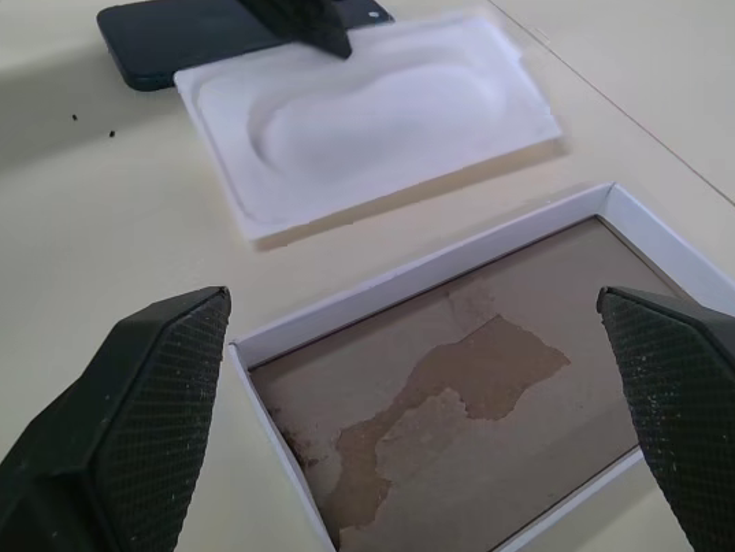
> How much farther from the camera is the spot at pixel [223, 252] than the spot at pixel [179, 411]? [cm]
I'd say 14.9 cm.
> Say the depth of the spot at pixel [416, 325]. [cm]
I'd estimate 21.2 cm.
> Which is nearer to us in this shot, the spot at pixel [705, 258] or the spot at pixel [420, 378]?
The spot at pixel [420, 378] is the nearer one.
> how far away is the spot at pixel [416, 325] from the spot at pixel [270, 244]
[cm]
Roughly 7.1 cm in a straight line.
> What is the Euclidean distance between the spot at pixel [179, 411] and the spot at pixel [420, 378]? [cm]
That's roughly 13.2 cm.
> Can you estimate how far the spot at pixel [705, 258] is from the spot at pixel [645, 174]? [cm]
My estimate is 5.6 cm.
